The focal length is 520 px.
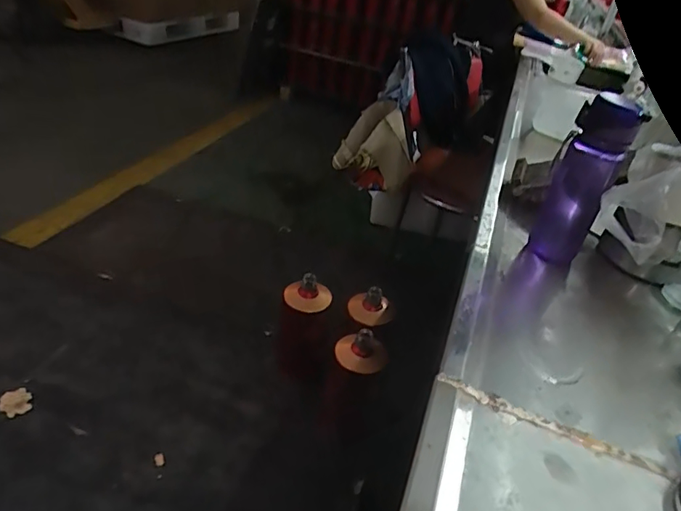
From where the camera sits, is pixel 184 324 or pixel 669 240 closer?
pixel 669 240

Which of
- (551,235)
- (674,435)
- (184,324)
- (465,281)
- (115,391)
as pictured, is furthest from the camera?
(184,324)

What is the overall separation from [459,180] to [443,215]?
19.2cm

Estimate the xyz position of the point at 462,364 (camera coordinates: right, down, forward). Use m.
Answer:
(0.128, 0.114, 0.541)

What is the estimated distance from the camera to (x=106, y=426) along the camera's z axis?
2.642ft

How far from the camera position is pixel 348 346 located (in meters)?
0.780

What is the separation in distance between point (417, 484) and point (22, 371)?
75.0 cm

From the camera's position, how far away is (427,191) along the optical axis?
1676mm

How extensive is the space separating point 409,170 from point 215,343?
85.4 cm

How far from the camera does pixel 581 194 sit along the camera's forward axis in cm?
68.8

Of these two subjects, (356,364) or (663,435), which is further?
(356,364)

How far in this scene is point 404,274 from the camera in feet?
5.863

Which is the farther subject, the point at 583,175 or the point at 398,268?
the point at 398,268

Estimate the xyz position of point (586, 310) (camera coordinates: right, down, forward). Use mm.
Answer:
(334, 74, 698)

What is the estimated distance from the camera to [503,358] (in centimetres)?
57.5

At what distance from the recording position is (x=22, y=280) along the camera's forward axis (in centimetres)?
107.1

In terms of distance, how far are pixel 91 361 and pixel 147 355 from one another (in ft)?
0.305

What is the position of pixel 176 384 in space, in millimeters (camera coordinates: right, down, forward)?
(-281, 221, 884)

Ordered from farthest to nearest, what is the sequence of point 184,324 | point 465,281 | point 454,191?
point 454,191 > point 184,324 > point 465,281

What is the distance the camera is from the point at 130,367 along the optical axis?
882mm

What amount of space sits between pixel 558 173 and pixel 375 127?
0.812 meters

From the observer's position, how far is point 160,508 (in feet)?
2.360

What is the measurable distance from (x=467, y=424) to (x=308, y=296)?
41.8cm
